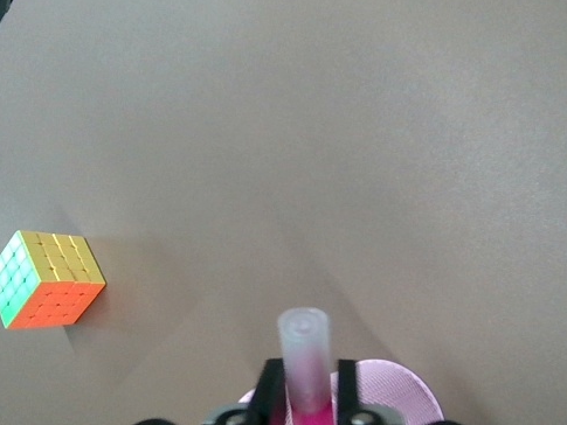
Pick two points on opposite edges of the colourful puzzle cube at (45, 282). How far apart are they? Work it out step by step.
True size: about 8.2 cm
Endpoints: (42, 233), (49, 326)
Size in pixels = sqrt((49 - 42)^2 + (326 - 233)^2) = 93 px
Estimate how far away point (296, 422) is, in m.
0.157
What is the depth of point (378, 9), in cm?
30.4
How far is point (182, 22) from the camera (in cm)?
39.3
